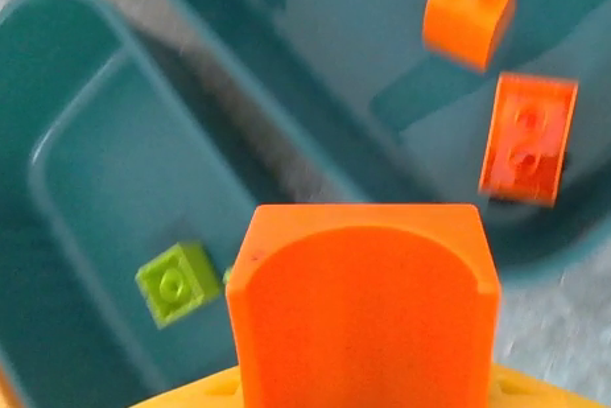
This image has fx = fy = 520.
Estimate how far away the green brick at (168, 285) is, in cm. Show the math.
Real size ≈ 3.8 cm
Edge pixels: (145, 298), (210, 264)
Size in pixels = √((210 − 145)² + (298 − 264)²) = 73 px
Depth = focal length × real size ÷ size in pixels = 520 × 3.8 ÷ 73 = 27.1 cm
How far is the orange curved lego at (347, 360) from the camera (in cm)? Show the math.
Real size ≈ 2.9 cm
Edge pixels: (239, 360), (488, 360)
Size in pixels = 488 − 239 = 249 px
Depth = focal length × real size ÷ size in pixels = 520 × 2.9 ÷ 249 = 6.1 cm
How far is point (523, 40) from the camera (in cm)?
23.5
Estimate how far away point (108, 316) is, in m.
0.31
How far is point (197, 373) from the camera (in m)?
0.30
